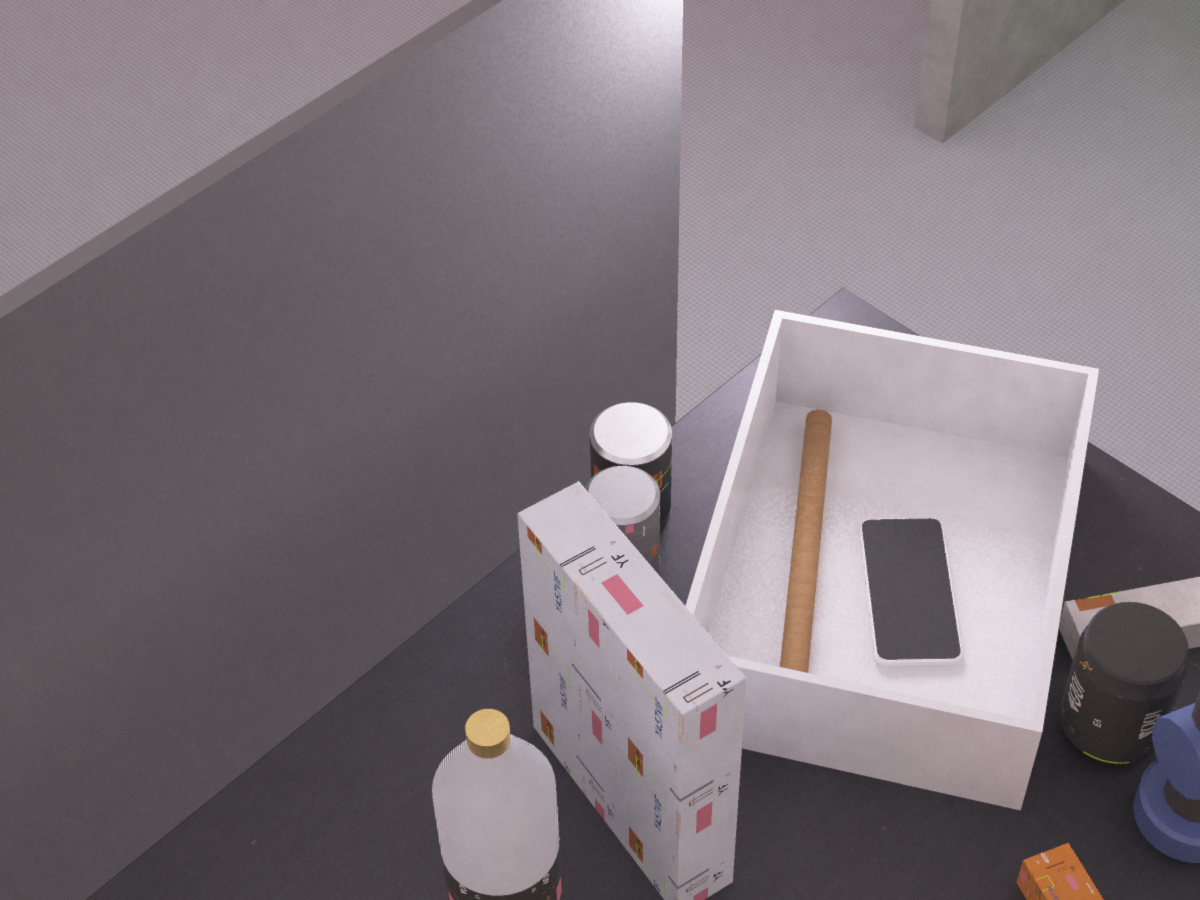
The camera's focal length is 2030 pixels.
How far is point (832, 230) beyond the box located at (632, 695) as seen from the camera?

1.74 metres

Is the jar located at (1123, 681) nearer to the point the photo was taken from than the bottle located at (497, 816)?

no

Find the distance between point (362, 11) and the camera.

3.60 metres

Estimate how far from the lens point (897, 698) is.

1.62 metres

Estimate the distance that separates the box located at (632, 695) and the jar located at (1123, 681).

0.42 metres

